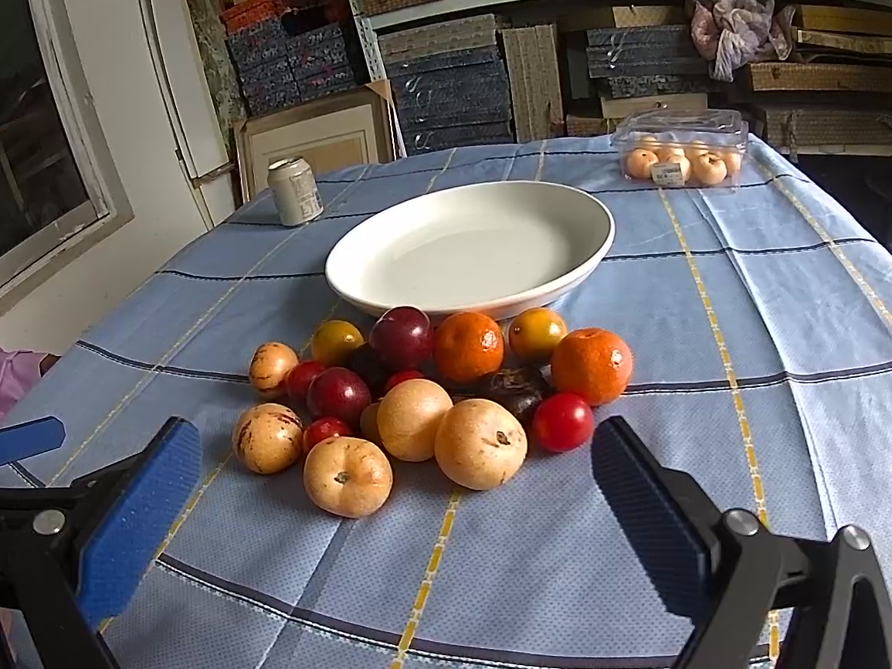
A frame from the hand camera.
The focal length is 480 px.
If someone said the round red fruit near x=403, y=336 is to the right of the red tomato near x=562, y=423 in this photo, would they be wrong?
yes
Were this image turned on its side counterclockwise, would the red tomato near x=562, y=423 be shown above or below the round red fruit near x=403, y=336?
above
